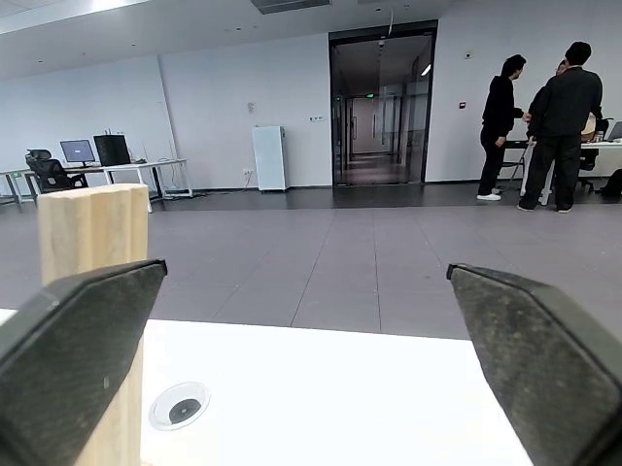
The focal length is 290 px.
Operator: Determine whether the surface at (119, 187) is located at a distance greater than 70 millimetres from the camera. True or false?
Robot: True
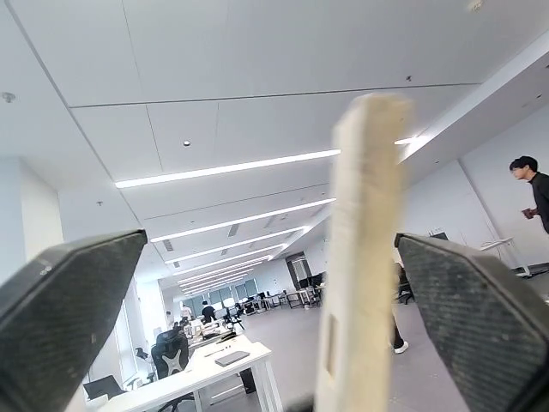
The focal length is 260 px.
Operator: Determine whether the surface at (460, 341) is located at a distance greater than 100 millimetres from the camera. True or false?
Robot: False
